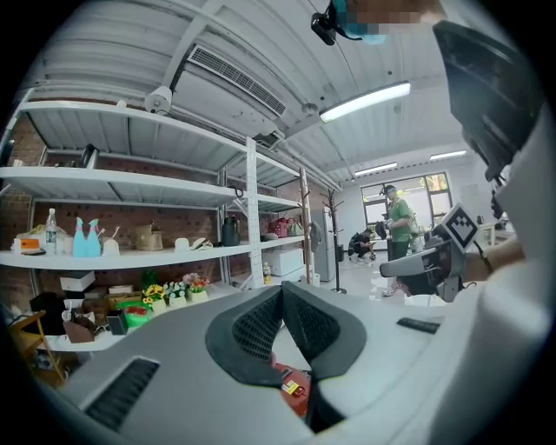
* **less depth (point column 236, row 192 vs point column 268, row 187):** point column 236, row 192
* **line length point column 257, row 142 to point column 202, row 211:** 1.52 meters
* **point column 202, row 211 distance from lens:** 1.32 meters
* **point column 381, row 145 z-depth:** 2.55 meters
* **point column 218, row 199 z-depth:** 1.07 meters
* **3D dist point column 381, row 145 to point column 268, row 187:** 3.06 meters
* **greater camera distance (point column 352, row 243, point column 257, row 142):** point column 352, row 243
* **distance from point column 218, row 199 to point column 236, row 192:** 0.25 meters
